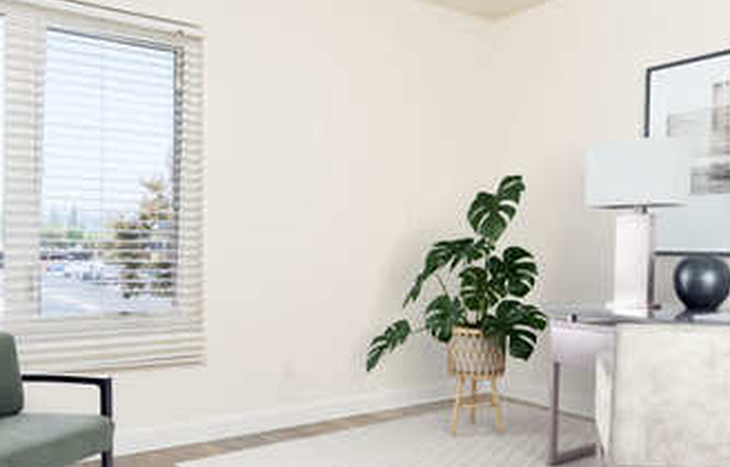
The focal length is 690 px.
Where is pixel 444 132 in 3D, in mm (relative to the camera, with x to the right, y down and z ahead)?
(544, -664, 4601)

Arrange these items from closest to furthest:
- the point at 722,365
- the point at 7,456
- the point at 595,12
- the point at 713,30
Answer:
1. the point at 722,365
2. the point at 7,456
3. the point at 713,30
4. the point at 595,12

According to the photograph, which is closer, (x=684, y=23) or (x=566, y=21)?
(x=684, y=23)

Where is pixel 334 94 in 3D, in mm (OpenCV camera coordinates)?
(-148, -800, 4160)

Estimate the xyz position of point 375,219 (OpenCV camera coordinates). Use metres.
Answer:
(0.08, -0.08, 4.30)

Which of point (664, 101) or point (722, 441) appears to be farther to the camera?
point (664, 101)

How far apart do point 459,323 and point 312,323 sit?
33.7 inches

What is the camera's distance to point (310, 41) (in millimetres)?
4084

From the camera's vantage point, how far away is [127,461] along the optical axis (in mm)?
3358

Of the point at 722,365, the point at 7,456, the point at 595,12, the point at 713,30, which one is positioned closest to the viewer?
the point at 722,365

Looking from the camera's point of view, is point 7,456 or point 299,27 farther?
point 299,27

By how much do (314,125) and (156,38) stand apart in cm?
90

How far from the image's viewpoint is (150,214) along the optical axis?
3.65 meters

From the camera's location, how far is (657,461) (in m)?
1.85

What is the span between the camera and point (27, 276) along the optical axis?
11.0ft

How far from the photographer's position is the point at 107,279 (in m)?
3.53

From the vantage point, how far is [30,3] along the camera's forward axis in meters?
3.37

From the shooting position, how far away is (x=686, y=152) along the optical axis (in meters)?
2.64

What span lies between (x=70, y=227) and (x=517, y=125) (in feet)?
8.80

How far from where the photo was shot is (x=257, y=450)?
135 inches

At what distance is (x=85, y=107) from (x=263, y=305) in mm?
1284

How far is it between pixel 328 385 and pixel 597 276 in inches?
67.4

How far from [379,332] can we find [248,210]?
1.11 m
